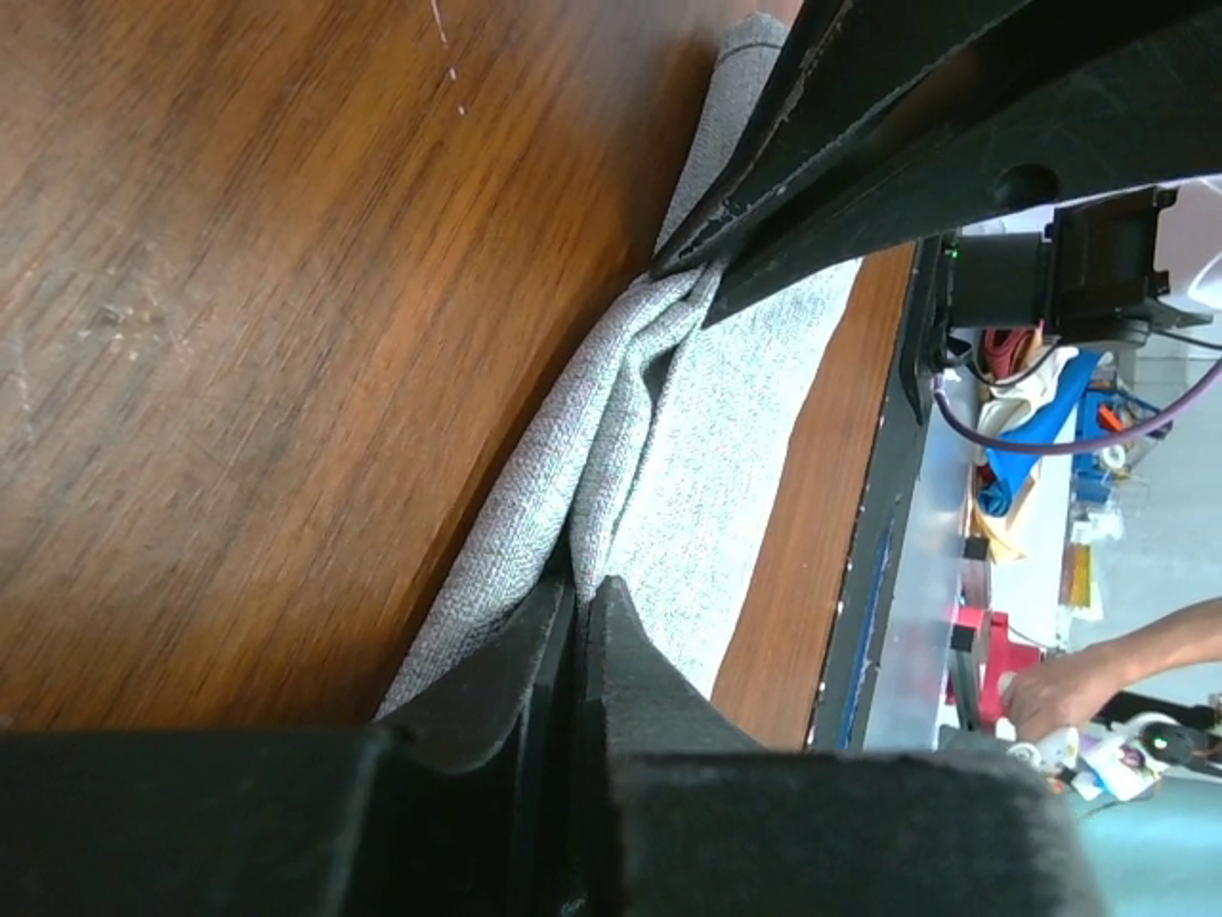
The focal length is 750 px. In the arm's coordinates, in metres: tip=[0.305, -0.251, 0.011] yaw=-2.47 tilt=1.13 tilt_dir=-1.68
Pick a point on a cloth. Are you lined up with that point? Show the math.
Cloth: pixel (655, 444)
Spot straight below the gripper: (548, 580)
Offset right in the picture ≈ 0.015 m
Offset up in the picture ≈ 0.027 m
Picture right, in the arm's axes = (cos(yaw), sin(yaw)) = (cos(-2.47), sin(-2.47)) = (-0.783, -0.622)
Picture up, in the arm's axes = (-sin(yaw), cos(yaw)) = (0.622, -0.783)
Move = offset right × picture right + offset up × picture up = 0.015 × (-0.783, -0.622) + 0.027 × (0.622, -0.783) = (0.005, -0.030) m
Target = tip + move = (0.305, -0.251) + (0.005, -0.030) = (0.310, -0.281) m
Length of the move = √(0.005² + (-0.030)²) = 0.030 m
Lined up (within 0.02 m)? 0.030 ≥ 0.02, so no
